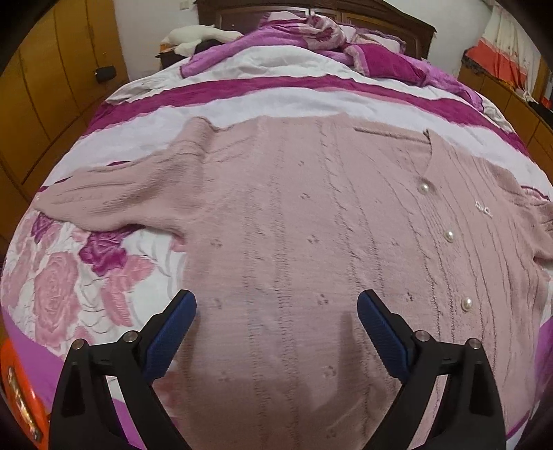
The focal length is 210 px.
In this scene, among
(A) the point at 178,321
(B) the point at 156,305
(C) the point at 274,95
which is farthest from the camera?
(C) the point at 274,95

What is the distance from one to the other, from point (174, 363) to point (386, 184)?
0.25m

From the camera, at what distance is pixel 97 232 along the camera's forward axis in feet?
0.59

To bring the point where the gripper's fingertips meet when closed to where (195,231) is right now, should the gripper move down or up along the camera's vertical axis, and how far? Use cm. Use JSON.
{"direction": "up", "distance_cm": 3.6}

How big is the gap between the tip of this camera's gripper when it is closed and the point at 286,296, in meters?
0.01

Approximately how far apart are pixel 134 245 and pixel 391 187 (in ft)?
0.86

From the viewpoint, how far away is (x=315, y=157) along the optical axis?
0.23 metres

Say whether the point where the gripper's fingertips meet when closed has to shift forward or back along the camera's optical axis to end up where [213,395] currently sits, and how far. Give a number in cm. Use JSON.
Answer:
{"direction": "back", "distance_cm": 2.7}

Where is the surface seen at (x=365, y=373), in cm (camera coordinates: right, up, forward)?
(5.9, -9.2, 10.8)

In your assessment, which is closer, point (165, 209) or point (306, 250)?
point (306, 250)

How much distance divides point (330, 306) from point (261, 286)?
0.05m

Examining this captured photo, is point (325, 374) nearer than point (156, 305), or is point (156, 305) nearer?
point (325, 374)

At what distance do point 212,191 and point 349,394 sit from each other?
0.658ft

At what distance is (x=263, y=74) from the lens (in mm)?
460

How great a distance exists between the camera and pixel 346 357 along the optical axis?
11.5 cm

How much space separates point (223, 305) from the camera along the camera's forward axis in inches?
5.28

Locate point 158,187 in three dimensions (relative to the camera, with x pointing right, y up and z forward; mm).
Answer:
(-118, 45, 187)

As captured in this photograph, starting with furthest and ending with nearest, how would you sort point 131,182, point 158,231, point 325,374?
point 131,182
point 158,231
point 325,374

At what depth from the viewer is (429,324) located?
120 millimetres

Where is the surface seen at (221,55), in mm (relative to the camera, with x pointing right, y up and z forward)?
(-171, 551, 475)

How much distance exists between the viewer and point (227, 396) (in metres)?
0.10

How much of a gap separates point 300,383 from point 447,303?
0.431 feet

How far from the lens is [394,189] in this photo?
198mm

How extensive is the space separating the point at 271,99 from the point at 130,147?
0.817 feet

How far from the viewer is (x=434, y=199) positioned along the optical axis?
0.613 ft

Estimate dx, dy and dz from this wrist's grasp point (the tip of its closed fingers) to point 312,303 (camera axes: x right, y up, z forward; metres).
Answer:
(0.024, -0.012, 0.004)

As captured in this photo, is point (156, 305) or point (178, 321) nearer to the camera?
point (178, 321)
